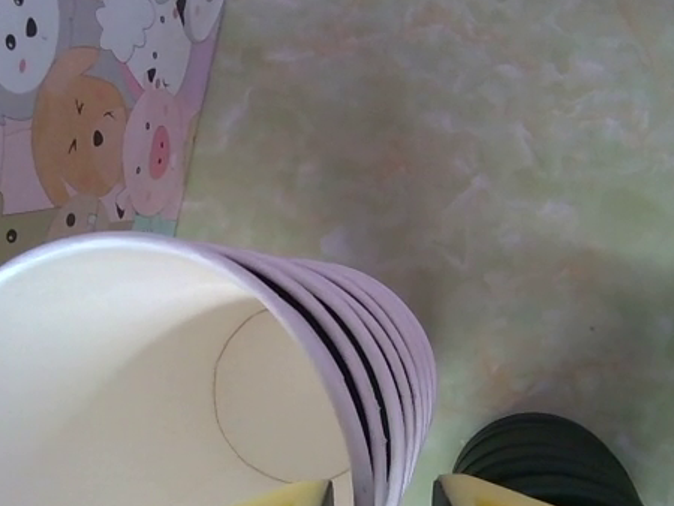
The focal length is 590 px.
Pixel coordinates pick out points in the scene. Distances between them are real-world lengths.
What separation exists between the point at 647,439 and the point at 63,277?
0.284 metres

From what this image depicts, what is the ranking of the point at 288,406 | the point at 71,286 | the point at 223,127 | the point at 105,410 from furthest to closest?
1. the point at 223,127
2. the point at 288,406
3. the point at 105,410
4. the point at 71,286

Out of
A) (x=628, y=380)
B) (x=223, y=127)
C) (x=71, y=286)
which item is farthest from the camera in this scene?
(x=223, y=127)

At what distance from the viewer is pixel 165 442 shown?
17.5 cm

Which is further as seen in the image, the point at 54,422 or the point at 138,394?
the point at 138,394

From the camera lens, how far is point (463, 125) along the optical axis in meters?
0.320

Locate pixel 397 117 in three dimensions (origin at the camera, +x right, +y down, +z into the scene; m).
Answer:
(0.034, -0.076, 0.330)

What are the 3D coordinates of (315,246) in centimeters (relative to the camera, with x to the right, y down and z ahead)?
(-1.2, -0.4, 33.4)

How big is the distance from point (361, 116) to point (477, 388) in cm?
16.5

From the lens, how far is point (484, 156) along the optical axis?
316mm

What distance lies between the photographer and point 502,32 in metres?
0.320

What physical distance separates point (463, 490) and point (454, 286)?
0.779ft

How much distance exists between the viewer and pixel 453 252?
0.315 metres

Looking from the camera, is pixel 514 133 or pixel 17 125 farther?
pixel 514 133

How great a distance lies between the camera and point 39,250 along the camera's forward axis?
101 millimetres

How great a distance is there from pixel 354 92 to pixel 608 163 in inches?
5.72

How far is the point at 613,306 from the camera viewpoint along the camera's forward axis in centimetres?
29.2

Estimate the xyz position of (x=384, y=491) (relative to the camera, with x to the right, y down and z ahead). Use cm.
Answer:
(0.9, 4.4, 10.5)

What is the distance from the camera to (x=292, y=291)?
107 millimetres

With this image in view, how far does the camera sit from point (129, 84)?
0.948ft

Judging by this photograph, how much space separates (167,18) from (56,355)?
232mm

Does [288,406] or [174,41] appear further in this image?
[174,41]

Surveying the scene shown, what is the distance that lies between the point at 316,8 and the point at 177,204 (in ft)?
0.463
